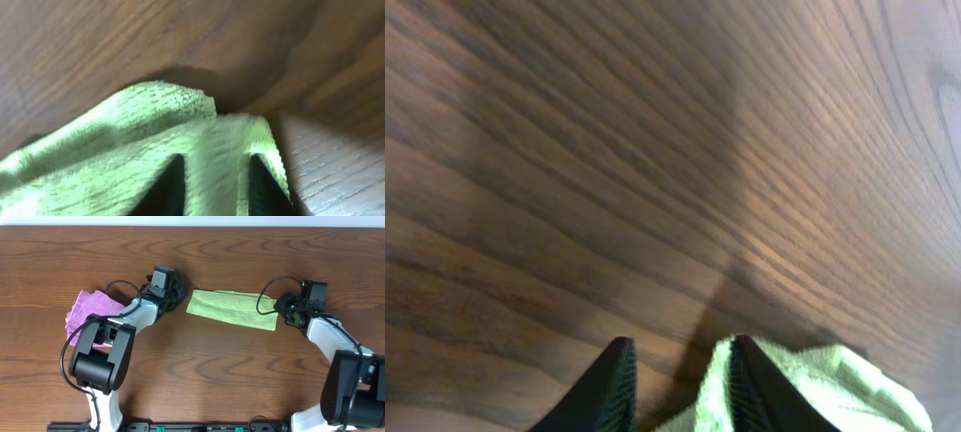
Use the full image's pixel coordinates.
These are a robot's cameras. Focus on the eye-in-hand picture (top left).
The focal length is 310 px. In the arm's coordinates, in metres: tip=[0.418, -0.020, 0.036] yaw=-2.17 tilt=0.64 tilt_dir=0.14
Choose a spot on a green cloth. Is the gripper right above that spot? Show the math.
Green cloth: at (103, 169)
Going straight down, the gripper lands at: (254, 151)
Error right in the picture ~ -0.086 m
Error up in the picture ~ -0.021 m
Picture right, in the arm's axes = (cos(yaw), sin(yaw)) = (cos(-2.17), sin(-2.17)) = (-0.564, -0.826)
Picture up, in the arm's axes = (-sin(yaw), cos(yaw)) = (0.826, -0.564)
Move = error right * picture right + error up * picture up = -0.086 * (-0.564, -0.826) + (-0.021) * (0.826, -0.564) = (0.031, 0.083) m
Goal = tip + move = (0.418, -0.020) + (0.031, 0.083) = (0.449, 0.063) m
Distance to move = sqrt(0.031**2 + 0.083**2) = 0.089 m
Lined up (within 0.02 m)? 0.089 >= 0.02, so no
